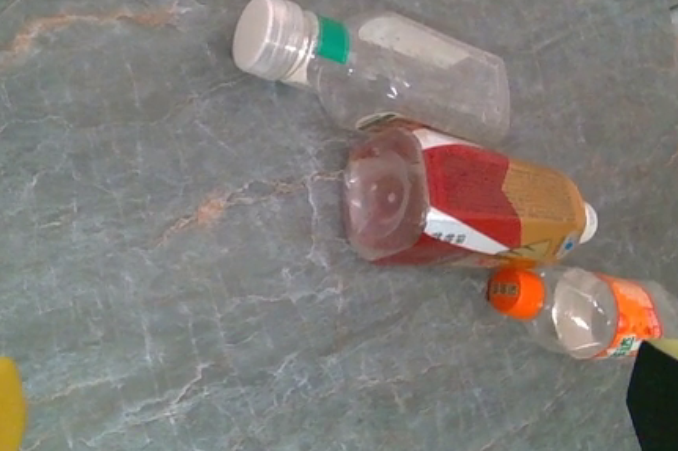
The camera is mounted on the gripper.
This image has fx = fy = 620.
From the camera's view, would pushing the white cap @ (277,32) on its left side make it slide toward the small bottle @ (430,197)? yes
Moving a pointer leftward across the image, is the small bottle @ (430,197) reached after the white cap @ (277,32)? no
